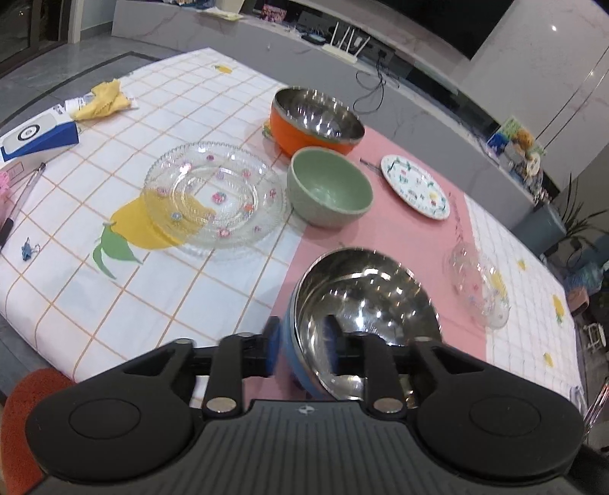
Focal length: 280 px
[INFO] viewer distance to the green bowl: 0.329 metres
[INFO] pixel (108, 80) range from camera: 0.931 metres
[INFO] pixel (389, 224) vs pixel (432, 196) nearer: Pixel (389, 224)
[INFO] the orange bowl/pixel (243, 423) farther from lens: The orange bowl
[INFO] the blue bowl distance from lens: 0.208 metres
